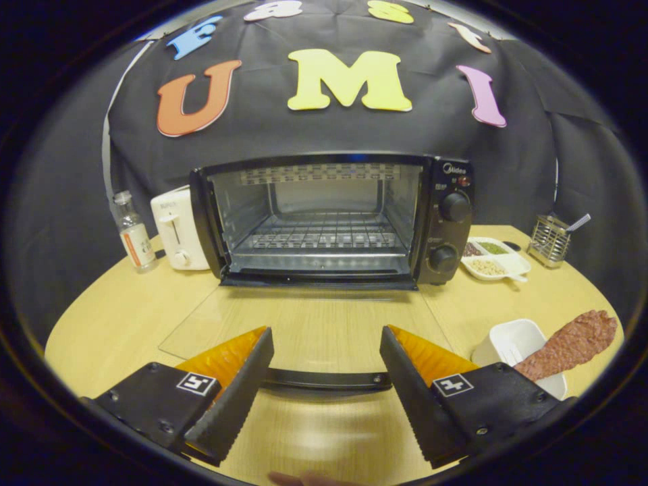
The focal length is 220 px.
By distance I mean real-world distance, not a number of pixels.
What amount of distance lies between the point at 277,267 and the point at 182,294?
18.4cm

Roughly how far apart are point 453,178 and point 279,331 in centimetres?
28.2

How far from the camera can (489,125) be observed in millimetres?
447

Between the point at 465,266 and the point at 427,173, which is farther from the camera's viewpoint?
the point at 465,266

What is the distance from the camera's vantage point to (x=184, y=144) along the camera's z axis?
0.496 metres

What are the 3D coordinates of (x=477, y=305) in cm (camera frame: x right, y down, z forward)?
(20.9, 9.7, 22.9)

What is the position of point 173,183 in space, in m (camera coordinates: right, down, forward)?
(-0.481, -0.217, 0.544)

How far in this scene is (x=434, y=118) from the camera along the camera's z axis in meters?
0.472

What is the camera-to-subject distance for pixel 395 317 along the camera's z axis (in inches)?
9.39

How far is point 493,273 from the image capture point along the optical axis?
0.885 ft

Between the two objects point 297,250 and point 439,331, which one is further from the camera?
point 297,250

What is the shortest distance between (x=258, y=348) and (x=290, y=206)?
15.29 inches

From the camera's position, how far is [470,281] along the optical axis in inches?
11.20

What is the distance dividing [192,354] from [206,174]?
0.248 meters

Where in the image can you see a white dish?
(514, 341)

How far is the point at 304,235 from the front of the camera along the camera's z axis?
367 millimetres

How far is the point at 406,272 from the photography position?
10.72 inches
